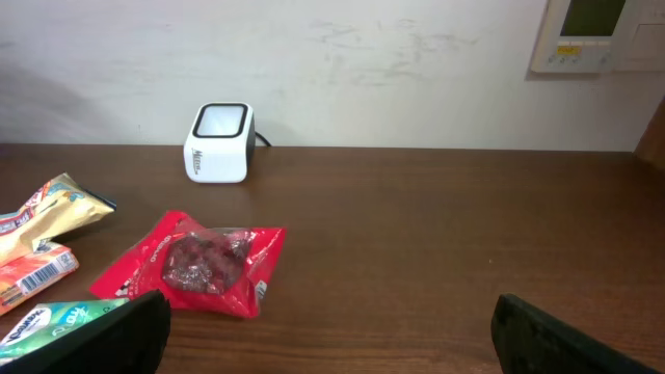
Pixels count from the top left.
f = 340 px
[request] Of the two objects the packet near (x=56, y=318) and the barcode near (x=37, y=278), which is at the greater distance from the gripper's fingertips?
[reply] The barcode.
[request] Would going 200 mm forward take the gripper's fingertips beyond the red snack bag near (x=209, y=266)?
[reply] Yes.
[request] From the viewpoint of the camera, is the red snack bag near (x=209, y=266) to the right or left of the packet?
[reply] Right.
